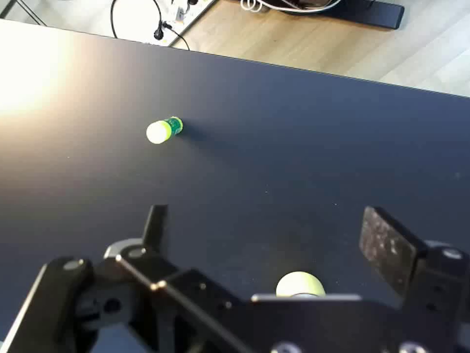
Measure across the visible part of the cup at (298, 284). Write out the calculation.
True size: about 8.0 cm
Edge pixels: (277, 284), (322, 284)
Size in pixels = 322 - 277 = 45 px
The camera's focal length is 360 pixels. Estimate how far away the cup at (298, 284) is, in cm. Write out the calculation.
Distance = focal length * true size / size in pixels = 360 * 8.0 / 45 = 64.0 cm
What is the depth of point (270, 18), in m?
1.336
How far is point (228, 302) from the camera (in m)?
0.087
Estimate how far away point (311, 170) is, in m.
0.625
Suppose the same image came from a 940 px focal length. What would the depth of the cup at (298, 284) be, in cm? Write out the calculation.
Distance = focal length * true size / size in pixels = 940 * 8.0 / 45 = 167.1 cm
